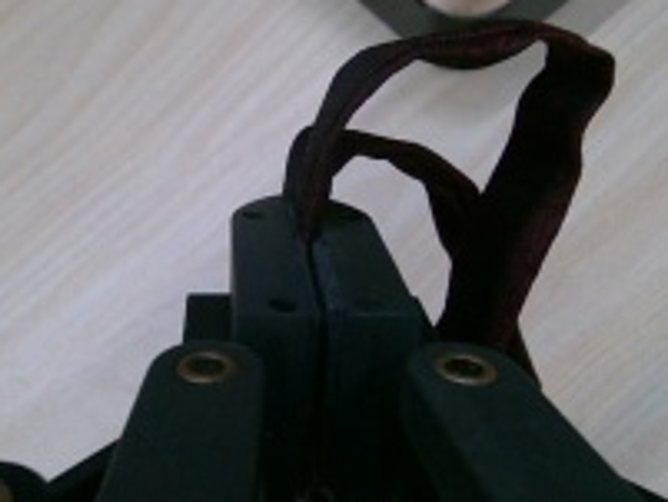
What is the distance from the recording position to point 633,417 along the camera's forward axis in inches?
8.33

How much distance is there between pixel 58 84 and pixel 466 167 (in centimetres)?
15.6

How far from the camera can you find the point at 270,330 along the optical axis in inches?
3.36

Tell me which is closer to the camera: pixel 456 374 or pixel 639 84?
pixel 456 374

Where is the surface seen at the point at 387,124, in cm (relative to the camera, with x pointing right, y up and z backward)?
(1.7, 4.2, -24.8)

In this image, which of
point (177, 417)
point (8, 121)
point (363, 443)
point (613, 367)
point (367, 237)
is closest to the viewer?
point (177, 417)

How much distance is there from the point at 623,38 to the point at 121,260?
0.182m

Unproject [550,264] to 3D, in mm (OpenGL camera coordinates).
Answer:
(64, -4, -227)

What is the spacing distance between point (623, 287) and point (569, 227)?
0.023 metres

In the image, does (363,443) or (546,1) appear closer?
(363,443)

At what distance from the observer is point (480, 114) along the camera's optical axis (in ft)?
0.805

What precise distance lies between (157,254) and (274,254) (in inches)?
5.92

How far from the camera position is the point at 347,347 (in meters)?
0.085

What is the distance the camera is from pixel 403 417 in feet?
0.257

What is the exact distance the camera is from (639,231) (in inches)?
8.98

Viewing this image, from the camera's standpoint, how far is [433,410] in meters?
0.072

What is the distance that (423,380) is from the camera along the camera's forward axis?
0.076m

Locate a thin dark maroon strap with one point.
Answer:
[520,174]
